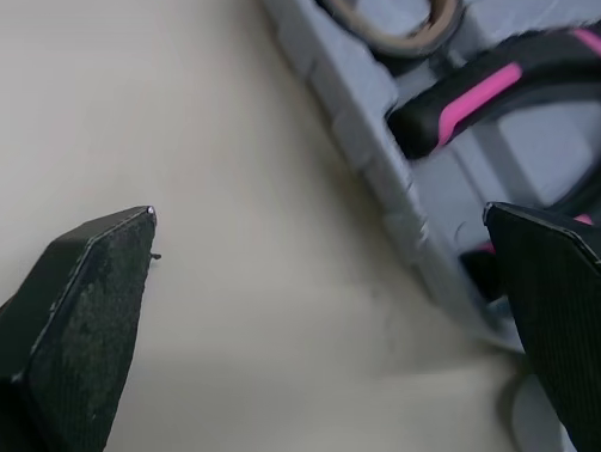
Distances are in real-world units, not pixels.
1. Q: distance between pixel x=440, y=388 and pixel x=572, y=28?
0.102 meters
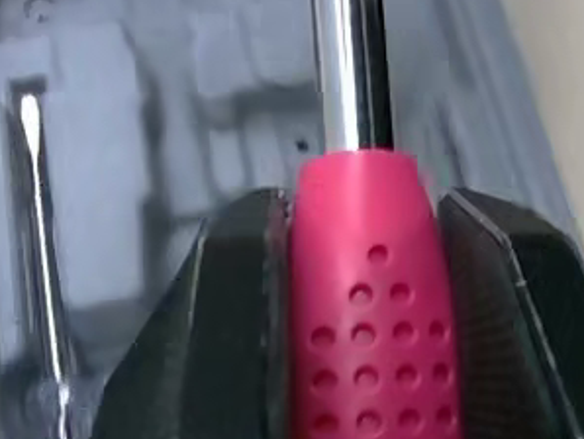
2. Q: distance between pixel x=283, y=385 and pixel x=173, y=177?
0.105 meters
